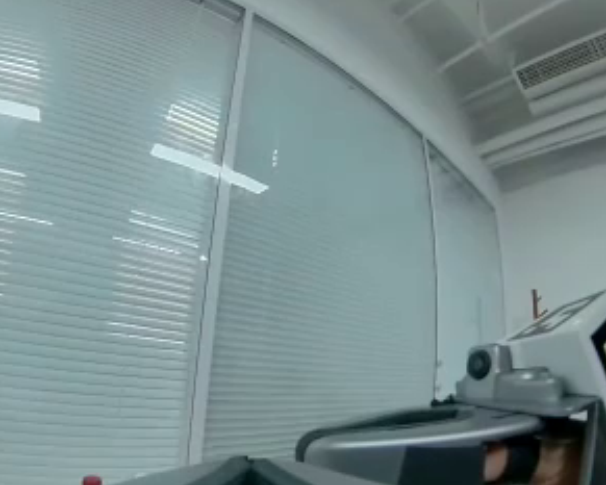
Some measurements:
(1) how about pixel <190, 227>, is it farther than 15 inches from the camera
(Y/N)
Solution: Y
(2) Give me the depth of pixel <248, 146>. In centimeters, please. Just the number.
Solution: 94.0
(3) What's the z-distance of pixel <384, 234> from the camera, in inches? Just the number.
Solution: 50.2
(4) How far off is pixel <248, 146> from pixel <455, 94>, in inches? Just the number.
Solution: 89.6
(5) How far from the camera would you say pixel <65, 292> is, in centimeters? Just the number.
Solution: 52.4
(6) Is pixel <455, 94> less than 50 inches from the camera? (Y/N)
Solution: N
